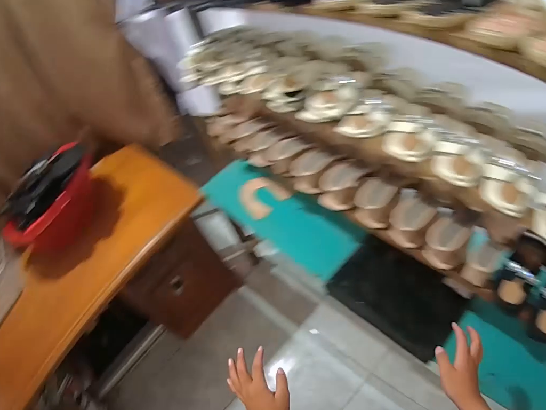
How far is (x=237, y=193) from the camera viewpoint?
3.987ft

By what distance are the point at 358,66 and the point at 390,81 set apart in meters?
0.075

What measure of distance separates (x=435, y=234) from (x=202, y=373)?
1.362 metres

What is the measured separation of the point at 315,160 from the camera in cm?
80.3

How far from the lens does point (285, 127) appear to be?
84.9 centimetres

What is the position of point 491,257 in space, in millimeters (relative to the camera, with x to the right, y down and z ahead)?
(428, 97, 539)

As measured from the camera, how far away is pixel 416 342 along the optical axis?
76.6cm

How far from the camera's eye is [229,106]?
105.3 cm

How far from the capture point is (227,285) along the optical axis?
5.103 ft

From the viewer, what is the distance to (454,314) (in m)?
0.740

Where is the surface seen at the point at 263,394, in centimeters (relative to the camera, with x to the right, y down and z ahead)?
(-2.3, 29.0, 44.7)

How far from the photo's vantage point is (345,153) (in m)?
0.772

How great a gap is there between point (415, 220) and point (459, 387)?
1.104ft

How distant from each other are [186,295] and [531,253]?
125.0 centimetres

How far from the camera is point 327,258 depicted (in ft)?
3.014

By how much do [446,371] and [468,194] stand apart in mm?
386

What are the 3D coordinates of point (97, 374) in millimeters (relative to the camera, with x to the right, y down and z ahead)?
(-940, 821, 1349)

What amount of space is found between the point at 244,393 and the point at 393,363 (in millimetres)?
914
